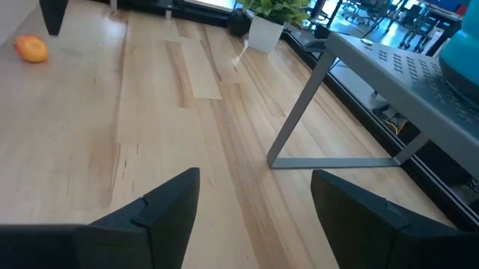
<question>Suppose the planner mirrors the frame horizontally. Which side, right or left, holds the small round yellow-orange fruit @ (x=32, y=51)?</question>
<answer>right</answer>
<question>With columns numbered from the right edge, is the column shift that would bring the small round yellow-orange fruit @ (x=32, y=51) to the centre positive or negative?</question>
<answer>negative</answer>
